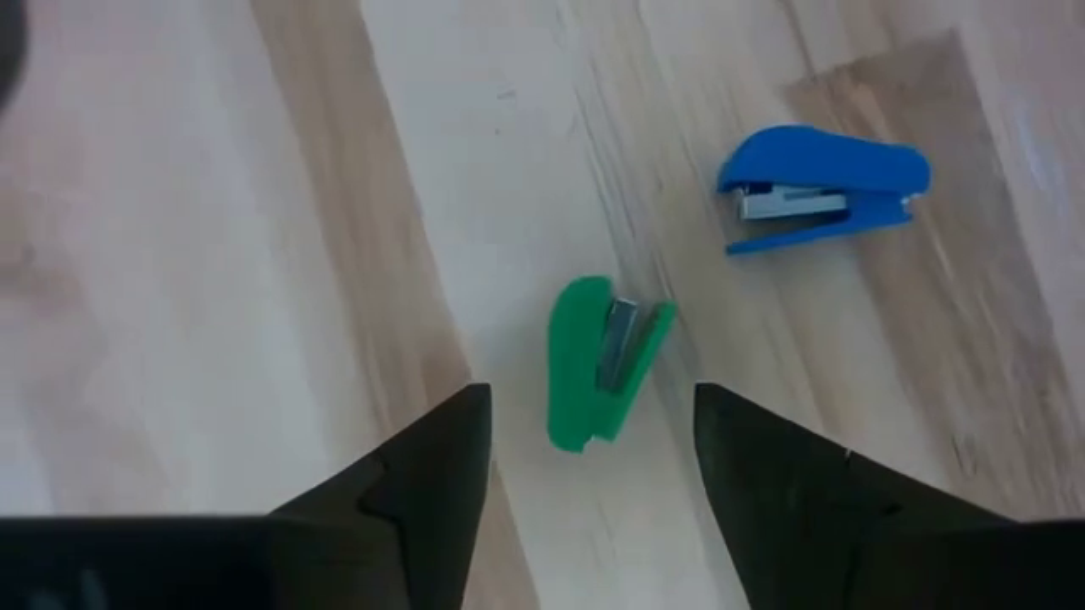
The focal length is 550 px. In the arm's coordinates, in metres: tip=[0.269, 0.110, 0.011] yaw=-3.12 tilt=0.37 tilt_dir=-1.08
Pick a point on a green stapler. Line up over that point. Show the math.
Green stapler: at (604, 360)
Going straight down, the gripper lands at: (600, 398)
Error right in the image ≈ 0.000 m
Error up in the image ≈ 0.007 m
Image right, in the arm's axes = (cos(yaw), sin(yaw)) = (cos(-3.12), sin(-3.12)) = (-1.000, -0.022)
Image up, in the arm's axes = (-sin(yaw), cos(yaw)) = (0.022, -1.000)
Move = error right × image right + error up × image up = 0.000 × (-1.000, -0.022) + 0.007 × (0.022, -1.000) = (0.000, -0.007) m
New position = tip + move = (0.269, 0.110) + (0.000, -0.007) = (0.269, 0.103) m
Distance to move = √(0.000² + (-0.007)²) = 0.007 m
Lined up already (within 0.02 m)? 0.007 < 0.02, so yes
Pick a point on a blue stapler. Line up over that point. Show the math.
Blue stapler: at (828, 187)
Going straight down, the gripper lands at: (600, 398)
Error right in the image ≈ 0.046 m
Error up in the image ≈ 0.043 m
Image right, in the arm's axes = (cos(yaw), sin(yaw)) = (cos(-3.12), sin(-3.12)) = (-1.000, -0.022)
Image up, in the arm's axes = (-sin(yaw), cos(yaw)) = (0.022, -1.000)
Move = error right × image right + error up × image up = 0.046 × (-1.000, -0.022) + 0.043 × (0.022, -1.000) = (-0.045, -0.044) m
New position = tip + move = (0.269, 0.110) + (-0.045, -0.044) = (0.224, 0.066) m
Distance to move = √((-0.045)² + (-0.044)²) = 0.063 m
Lined up already (within 0.02 m)? 0.063 ≥ 0.02, so no
